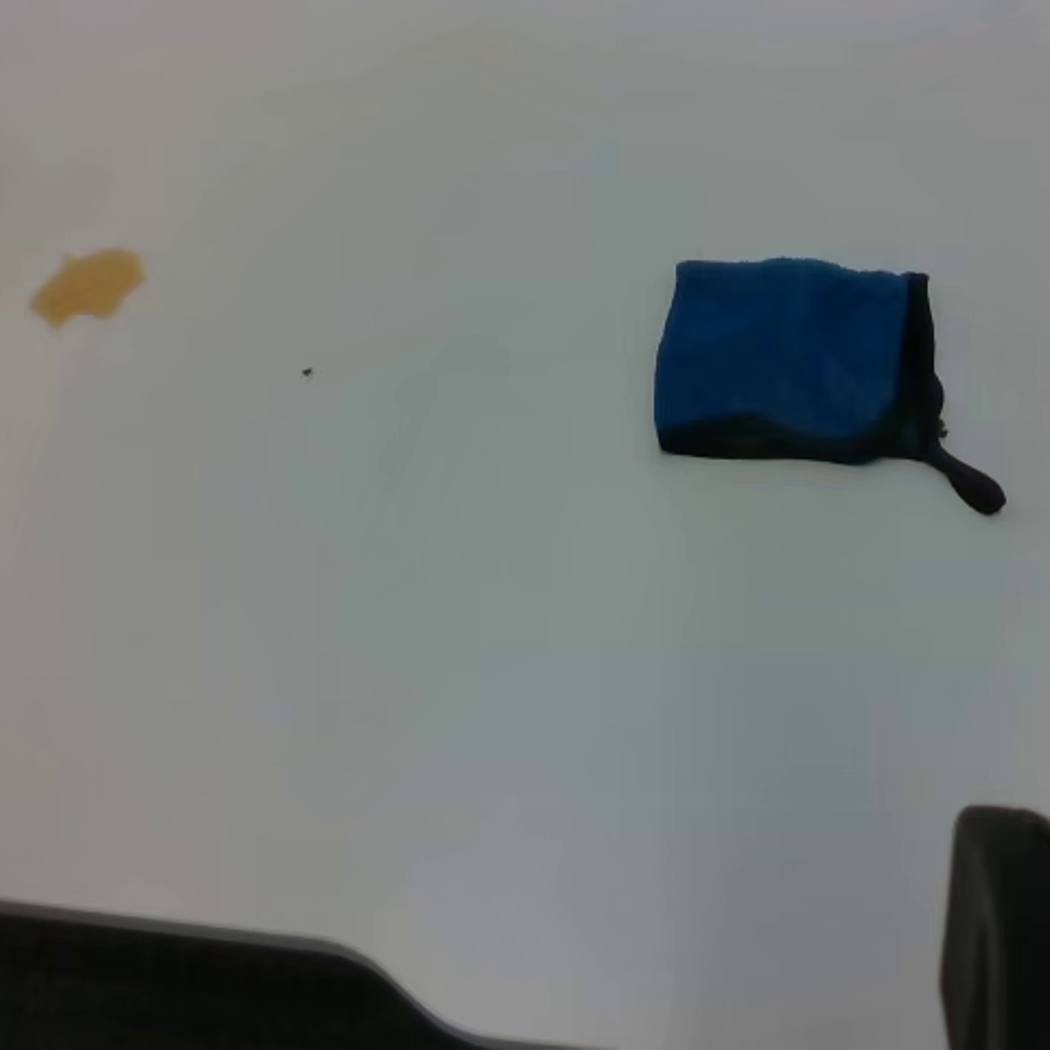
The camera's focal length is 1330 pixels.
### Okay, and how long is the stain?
~51 millimeters

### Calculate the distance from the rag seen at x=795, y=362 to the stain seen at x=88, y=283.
~328 millimeters

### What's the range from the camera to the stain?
~622 millimeters

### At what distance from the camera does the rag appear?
~586 millimeters

